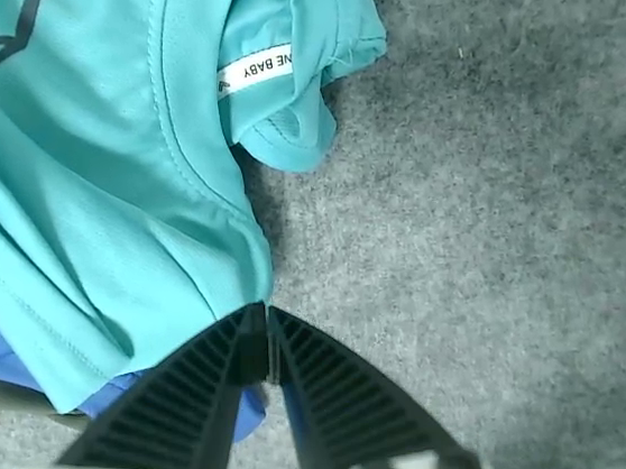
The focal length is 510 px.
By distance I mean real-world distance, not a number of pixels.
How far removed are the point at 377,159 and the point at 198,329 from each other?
3.93 inches

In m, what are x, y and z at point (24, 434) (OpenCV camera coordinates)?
(-0.148, 0.103, 0.256)

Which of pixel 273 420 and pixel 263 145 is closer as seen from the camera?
pixel 263 145

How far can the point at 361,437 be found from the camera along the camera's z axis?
3.35 inches

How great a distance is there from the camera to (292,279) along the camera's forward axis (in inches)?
8.90

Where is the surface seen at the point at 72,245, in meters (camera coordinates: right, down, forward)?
(-0.075, 0.003, 0.155)

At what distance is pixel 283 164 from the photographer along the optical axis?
19.5 centimetres

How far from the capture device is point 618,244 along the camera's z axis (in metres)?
0.213

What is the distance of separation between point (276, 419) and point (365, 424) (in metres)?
0.165

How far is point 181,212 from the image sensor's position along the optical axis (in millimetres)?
181

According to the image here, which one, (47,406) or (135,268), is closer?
(135,268)

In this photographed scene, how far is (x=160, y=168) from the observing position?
0.179m

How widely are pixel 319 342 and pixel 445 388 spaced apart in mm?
141

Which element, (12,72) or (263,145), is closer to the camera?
(12,72)

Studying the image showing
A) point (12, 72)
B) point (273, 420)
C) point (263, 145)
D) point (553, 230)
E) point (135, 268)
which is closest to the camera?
point (12, 72)

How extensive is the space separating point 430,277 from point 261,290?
7.5cm

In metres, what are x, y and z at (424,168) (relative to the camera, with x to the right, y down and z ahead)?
(0.046, -0.027, 0.212)

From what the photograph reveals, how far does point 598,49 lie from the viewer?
19.8 cm

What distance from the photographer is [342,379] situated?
0.325 ft

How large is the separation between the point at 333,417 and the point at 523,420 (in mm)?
175

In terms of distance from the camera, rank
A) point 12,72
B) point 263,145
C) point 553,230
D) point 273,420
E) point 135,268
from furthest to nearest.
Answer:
point 273,420
point 553,230
point 263,145
point 135,268
point 12,72

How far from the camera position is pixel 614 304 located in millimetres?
218
